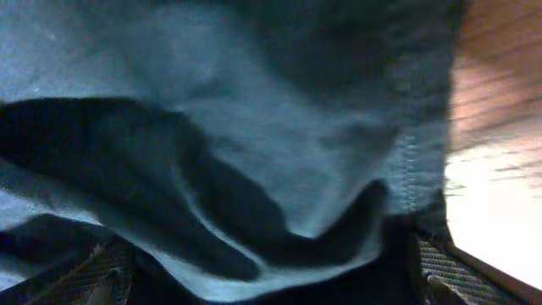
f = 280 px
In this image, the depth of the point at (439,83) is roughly 0.071 meters.
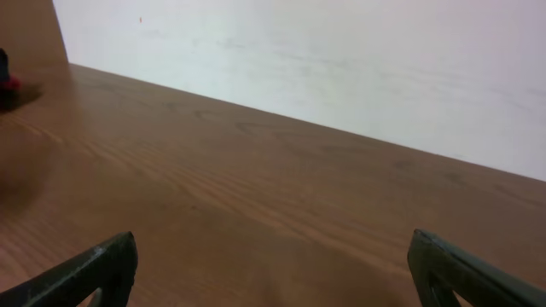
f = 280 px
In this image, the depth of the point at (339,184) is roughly 0.440 meters.
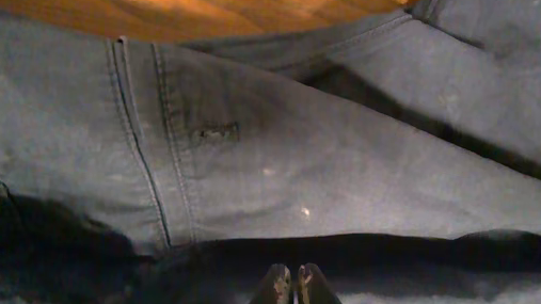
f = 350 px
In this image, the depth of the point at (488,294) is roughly 0.215 meters.
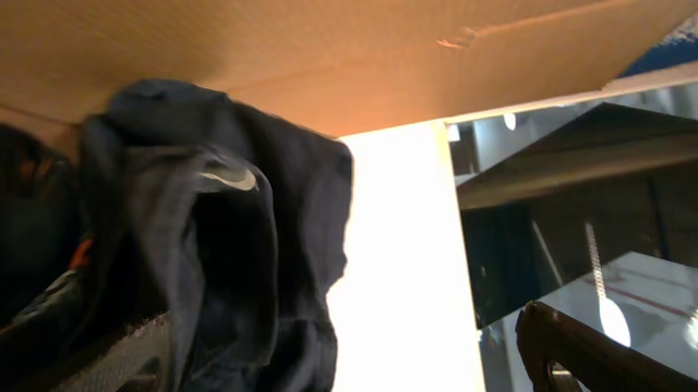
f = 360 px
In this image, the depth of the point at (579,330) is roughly 0.075 meters.
